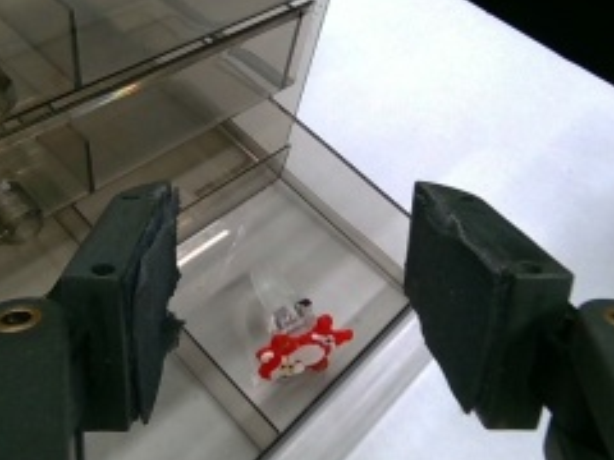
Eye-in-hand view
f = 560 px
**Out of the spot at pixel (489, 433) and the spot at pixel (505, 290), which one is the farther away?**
The spot at pixel (489, 433)

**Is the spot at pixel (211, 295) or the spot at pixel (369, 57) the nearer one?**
The spot at pixel (211, 295)

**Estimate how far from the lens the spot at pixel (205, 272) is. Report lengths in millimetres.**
174 millimeters

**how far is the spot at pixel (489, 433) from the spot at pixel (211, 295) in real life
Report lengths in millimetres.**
91 millimeters

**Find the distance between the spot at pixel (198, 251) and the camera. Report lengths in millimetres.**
178 millimeters

